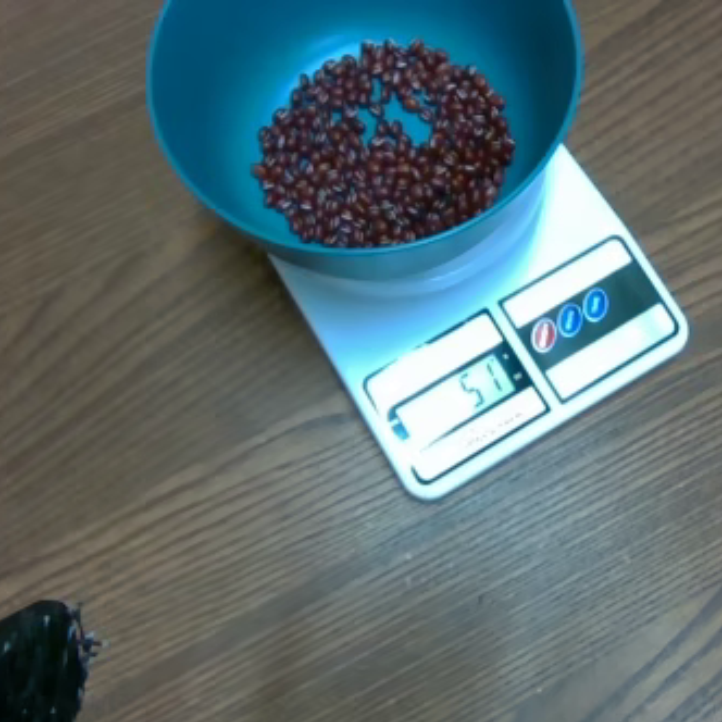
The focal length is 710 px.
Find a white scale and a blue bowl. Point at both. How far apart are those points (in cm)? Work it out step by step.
White scale: pixel (479, 349), depth ~ 32.4 cm
Blue bowl: pixel (233, 51), depth ~ 31.1 cm
Offset in the image plane ~ 17.1 cm
Depth offset = 32.4 - 31.1 = 1.3 cm
Distance = sqrt(offset in the image plane**2 + depth offset**2) = sqrt(17.1**2 + 1.3**2) = 17.1 cm
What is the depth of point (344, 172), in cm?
32.2
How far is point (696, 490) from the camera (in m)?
0.325
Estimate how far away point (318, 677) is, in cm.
30.8
